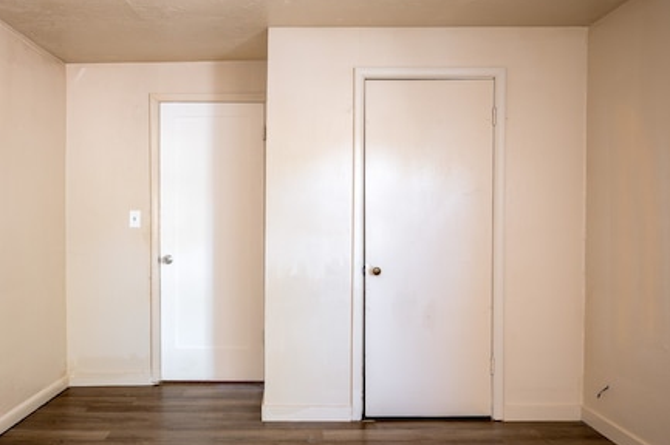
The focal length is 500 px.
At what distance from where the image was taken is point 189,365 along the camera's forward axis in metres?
3.64

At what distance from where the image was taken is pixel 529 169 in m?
3.20

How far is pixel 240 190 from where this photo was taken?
3.69 metres

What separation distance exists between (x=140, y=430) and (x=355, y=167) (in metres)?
2.00

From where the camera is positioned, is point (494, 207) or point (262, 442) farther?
point (494, 207)

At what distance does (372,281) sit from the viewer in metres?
3.11

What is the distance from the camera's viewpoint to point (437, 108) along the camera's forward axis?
315cm

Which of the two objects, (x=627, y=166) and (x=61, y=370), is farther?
(x=61, y=370)

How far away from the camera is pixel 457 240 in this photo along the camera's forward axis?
3.16 metres

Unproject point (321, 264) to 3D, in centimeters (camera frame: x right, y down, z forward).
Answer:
(-9, 26, 307)

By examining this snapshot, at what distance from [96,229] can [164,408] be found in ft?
4.57

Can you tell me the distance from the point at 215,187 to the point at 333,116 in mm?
1122

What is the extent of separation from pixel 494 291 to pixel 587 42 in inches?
62.1

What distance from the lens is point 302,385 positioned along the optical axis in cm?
304

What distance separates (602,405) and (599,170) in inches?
52.4

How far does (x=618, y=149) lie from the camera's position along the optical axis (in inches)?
116

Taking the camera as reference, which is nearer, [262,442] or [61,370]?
[262,442]

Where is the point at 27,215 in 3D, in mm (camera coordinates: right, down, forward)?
(-1940, -45, 2960)

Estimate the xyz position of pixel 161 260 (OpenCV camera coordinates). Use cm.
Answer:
(-130, 28, 363)

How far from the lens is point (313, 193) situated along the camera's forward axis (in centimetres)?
306

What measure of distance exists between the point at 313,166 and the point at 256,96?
953 mm
